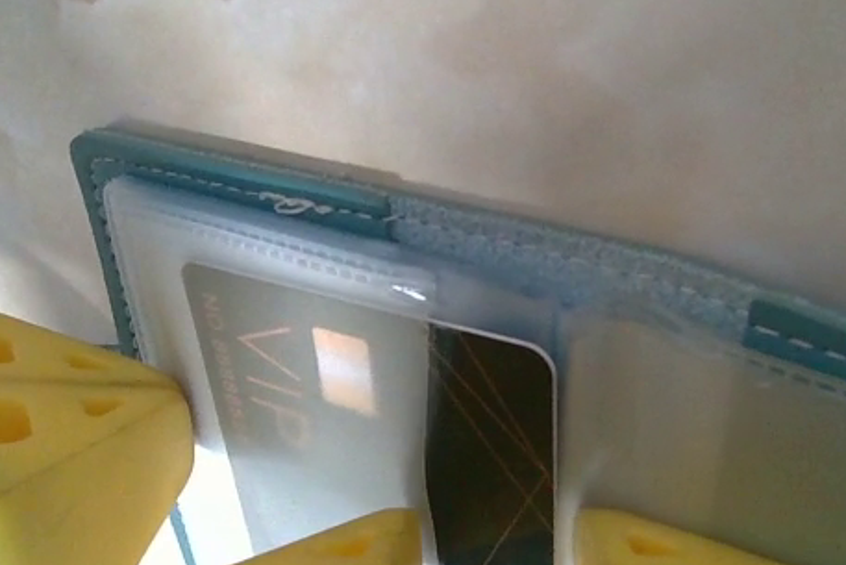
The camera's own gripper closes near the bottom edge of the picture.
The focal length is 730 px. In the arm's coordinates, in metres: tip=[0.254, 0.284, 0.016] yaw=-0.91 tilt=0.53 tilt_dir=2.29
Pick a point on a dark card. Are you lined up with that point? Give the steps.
Dark card: at (493, 445)
Going straight down, the gripper lands at: (504, 538)
Error right in the picture ≈ -0.002 m
Error up in the picture ≈ 0.014 m
Picture right, in the arm's axes = (cos(yaw), sin(yaw)) = (cos(-0.91), sin(-0.91)) = (0.614, -0.790)
Picture up, in the arm's axes = (-sin(yaw), cos(yaw)) = (0.790, 0.614)
Move = error right * picture right + error up * picture up = -0.002 * (0.614, -0.790) + 0.014 * (0.790, 0.614) = (0.010, 0.010) m
Goal = tip + move = (0.254, 0.284) + (0.010, 0.010) = (0.264, 0.294) m
Length of the move = sqrt(0.010^2 + 0.010^2) = 0.014 m
Lined up (within 0.02 m)? 0.014 < 0.02, so yes
